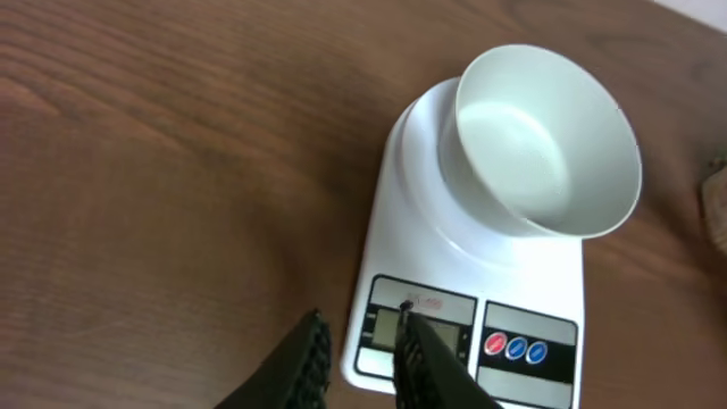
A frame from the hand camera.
does pixel x=11, y=125 sit further than 90 mm away from the lens
(Y/N)
Answer:
Y
Not the pixel distance, the real one: how far is pixel x=387, y=358 from pixel x=529, y=173? Report lengths in mm. Roughly is fine.
Answer:
150
Please verify whether the lens is less than 120 mm from pixel x=529, y=173. (Y/N)
Answer:
N
Estimate the true distance between pixel x=11, y=125 and pixel x=402, y=117. Report lengths in mm. Roughly is fine.
Answer:
232
Let me know the depth of pixel x=402, y=117. Report lengths in mm. Roughly is fine.
Answer:
252
How far away from the viewer does pixel x=387, y=358 sit? Report lengths in mm. Roughly is fine.
Answer:
205
